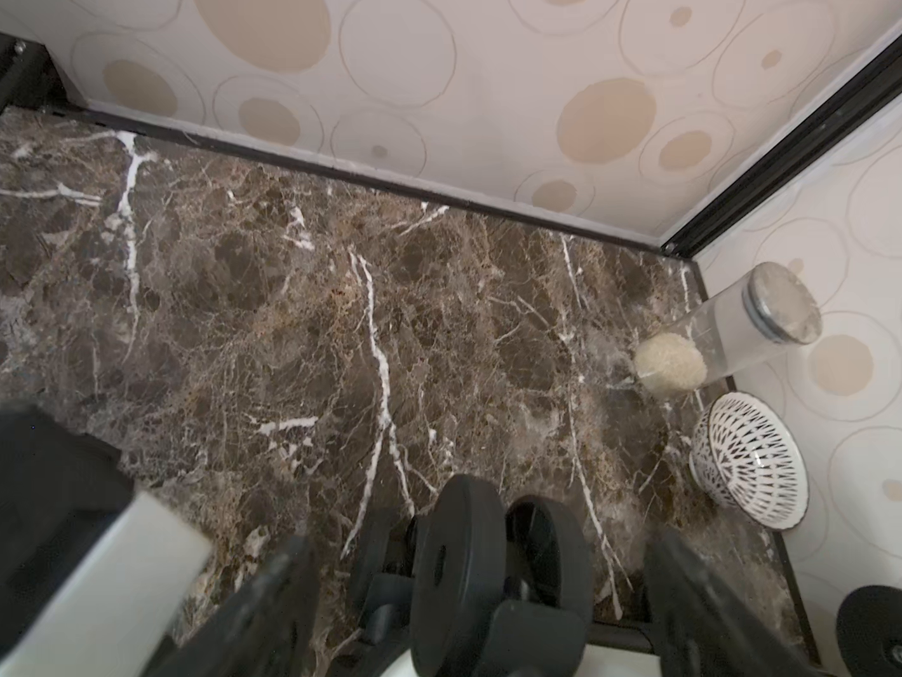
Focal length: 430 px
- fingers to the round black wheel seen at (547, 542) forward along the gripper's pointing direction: 0.028 meters
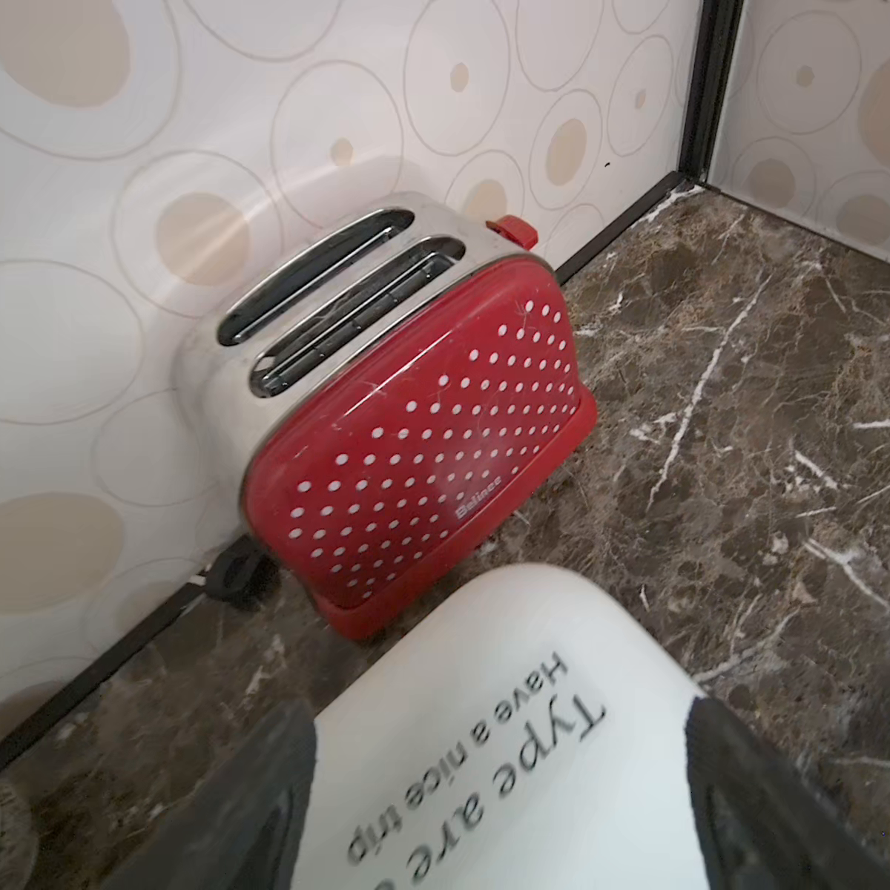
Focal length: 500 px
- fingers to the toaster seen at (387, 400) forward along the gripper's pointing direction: 0.195 meters
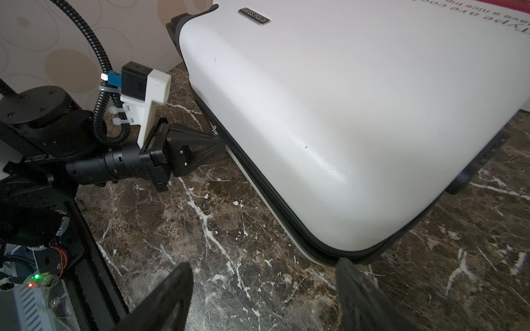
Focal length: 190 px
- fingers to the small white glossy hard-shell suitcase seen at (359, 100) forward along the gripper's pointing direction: 0.084 meters
